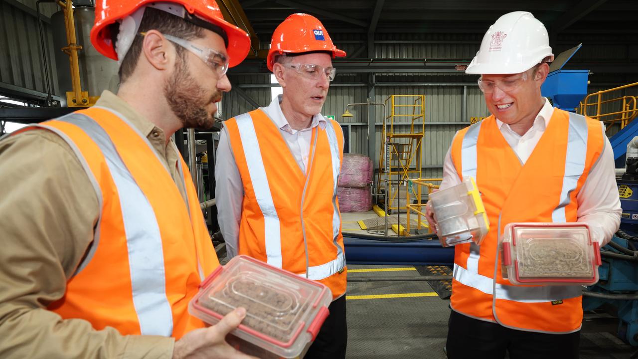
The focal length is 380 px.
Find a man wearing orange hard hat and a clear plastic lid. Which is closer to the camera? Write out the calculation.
Man wearing orange hard hat: at (289, 174), depth ≈ 106.9 cm
Clear plastic lid: at (264, 305), depth ≈ 58.8 cm
Compare the depths: 58.8 < 106.9
Closer to the camera: clear plastic lid
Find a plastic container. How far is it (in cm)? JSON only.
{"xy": [551, 254], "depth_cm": 86.1}
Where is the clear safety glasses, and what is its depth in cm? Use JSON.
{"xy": [203, 54], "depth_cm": 71.5}
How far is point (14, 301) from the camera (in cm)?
46.6
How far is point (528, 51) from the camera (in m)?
0.977
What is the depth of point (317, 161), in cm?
110.6
